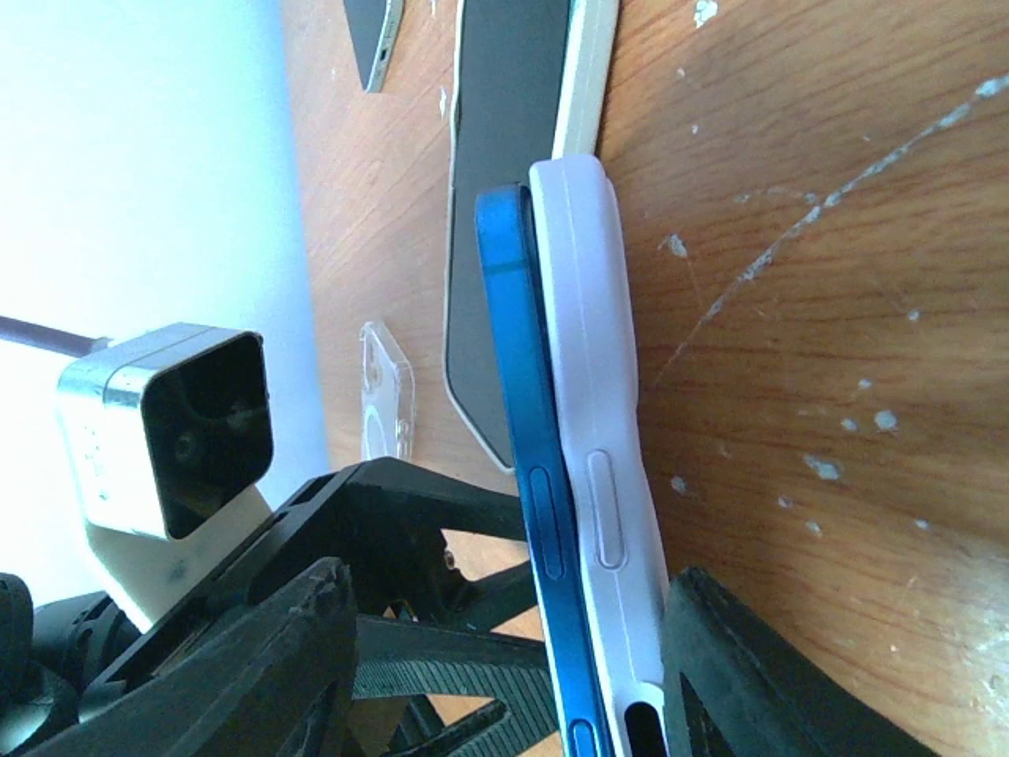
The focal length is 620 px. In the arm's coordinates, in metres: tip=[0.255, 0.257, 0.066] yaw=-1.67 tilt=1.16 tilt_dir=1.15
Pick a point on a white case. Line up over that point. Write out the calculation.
White case: pixel (607, 473)
Where the gripper would land: (547, 577)
Offset right in the image ≈ 0.008 m
Offset up in the image ≈ 0.019 m
Image right, in the arm's axes = (cos(yaw), sin(yaw)) = (cos(-1.67), sin(-1.67)) = (-0.099, -0.995)
Image up, in the arm's axes = (-sin(yaw), cos(yaw)) = (0.995, -0.099)
Move = offset right * image right + offset up * image up = 0.008 * (-0.099, -0.995) + 0.019 * (0.995, -0.099) = (0.018, -0.010) m
Target = tip + move = (0.255, 0.257) + (0.018, -0.010) = (0.273, 0.247) m
Length of the move = sqrt(0.018^2 + (-0.010)^2) = 0.021 m
Lined up to begin with (within 0.02 m)? 0.021 >= 0.02, so no
